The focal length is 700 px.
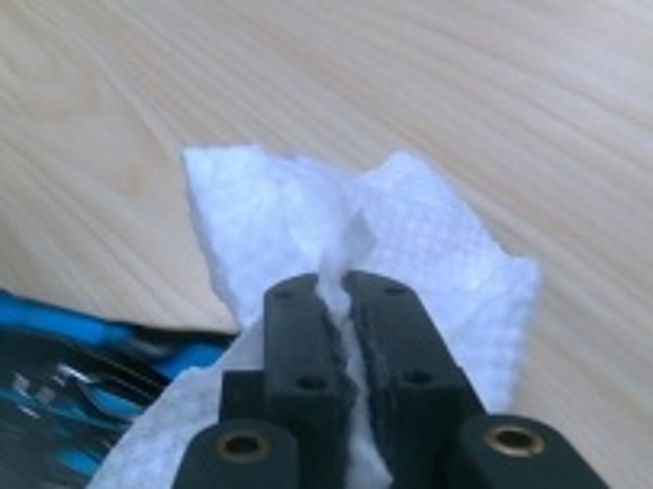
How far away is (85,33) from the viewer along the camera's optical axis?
0.305 m

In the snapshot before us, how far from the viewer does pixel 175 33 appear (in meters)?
0.295

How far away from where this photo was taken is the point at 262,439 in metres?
0.066

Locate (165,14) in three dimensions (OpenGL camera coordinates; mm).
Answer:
(-70, 100, -306)

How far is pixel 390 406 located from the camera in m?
0.072

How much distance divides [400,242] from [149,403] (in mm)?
74

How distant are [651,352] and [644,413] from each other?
0.017 m

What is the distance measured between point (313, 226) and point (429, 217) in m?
0.023

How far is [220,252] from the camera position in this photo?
0.101 metres

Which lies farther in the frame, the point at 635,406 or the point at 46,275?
the point at 46,275

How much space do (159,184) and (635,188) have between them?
149 millimetres

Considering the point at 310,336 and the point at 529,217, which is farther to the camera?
the point at 529,217

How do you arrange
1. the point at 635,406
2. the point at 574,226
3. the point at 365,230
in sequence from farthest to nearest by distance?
the point at 574,226 > the point at 635,406 > the point at 365,230

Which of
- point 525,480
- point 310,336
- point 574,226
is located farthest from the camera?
point 574,226

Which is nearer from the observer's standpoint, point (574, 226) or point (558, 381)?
point (558, 381)

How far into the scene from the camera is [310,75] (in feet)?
0.870

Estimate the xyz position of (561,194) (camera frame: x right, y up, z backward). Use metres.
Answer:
(0.069, 0.014, -0.213)

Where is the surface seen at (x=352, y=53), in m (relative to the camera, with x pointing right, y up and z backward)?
(0.009, 0.072, -0.270)

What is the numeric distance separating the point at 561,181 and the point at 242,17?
152 millimetres

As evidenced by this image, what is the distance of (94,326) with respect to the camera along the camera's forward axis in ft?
0.559

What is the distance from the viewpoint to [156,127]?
258mm

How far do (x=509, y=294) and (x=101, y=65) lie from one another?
0.742ft

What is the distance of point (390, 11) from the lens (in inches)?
11.19
